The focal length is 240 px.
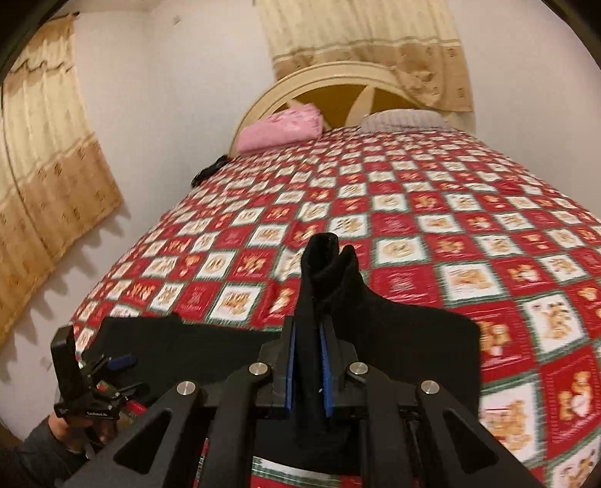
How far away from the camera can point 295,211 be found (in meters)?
0.582

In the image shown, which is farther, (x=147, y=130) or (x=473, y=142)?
(x=147, y=130)

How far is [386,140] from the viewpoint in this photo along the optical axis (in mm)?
1033

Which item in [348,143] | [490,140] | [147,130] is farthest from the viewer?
[147,130]

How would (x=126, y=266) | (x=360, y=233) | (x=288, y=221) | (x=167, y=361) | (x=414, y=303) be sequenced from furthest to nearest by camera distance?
(x=126, y=266) → (x=288, y=221) → (x=360, y=233) → (x=167, y=361) → (x=414, y=303)

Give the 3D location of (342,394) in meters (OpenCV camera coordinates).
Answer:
(0.014, 0.049, 0.065)

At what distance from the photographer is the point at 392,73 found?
1.252 m

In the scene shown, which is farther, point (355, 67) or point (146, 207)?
point (146, 207)

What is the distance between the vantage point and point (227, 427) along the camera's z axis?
47 millimetres

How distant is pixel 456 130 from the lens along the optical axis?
1.112 meters

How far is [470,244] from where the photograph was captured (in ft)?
1.025

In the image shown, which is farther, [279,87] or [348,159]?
[279,87]

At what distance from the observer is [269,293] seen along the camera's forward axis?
0.366 metres

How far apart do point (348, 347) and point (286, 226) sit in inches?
17.81

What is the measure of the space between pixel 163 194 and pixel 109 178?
1.934 ft

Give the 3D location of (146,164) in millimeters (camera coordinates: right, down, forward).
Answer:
(-1251, -677, 1554)

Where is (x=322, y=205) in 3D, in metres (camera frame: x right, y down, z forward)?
(0.056, -0.096, 0.582)

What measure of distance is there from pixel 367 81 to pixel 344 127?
41.3cm

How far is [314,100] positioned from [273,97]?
1.073 ft

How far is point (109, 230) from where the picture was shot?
1242 millimetres

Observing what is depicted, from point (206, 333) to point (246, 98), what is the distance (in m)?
1.919

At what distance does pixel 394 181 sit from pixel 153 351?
2.246ft

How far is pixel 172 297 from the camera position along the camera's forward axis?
42.4 centimetres
